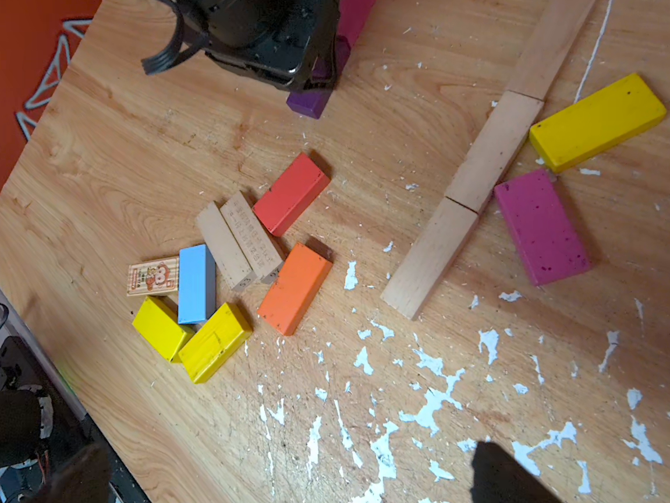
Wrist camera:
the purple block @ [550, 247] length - 60 mm
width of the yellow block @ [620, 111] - 31 mm
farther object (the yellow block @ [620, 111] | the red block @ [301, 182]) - The red block
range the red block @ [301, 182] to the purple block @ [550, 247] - 168 mm
